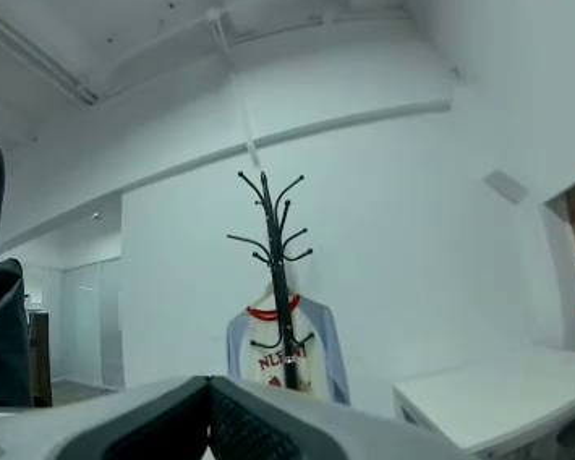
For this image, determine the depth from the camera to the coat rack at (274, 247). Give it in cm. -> ~103.6cm
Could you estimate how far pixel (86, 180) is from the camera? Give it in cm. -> ~177.9cm
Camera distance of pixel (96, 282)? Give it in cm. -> ~344.8cm
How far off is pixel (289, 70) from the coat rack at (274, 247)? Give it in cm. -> ~145.4cm
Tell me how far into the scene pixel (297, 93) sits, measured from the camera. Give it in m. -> ~1.658m
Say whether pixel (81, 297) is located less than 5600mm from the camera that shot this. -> Yes
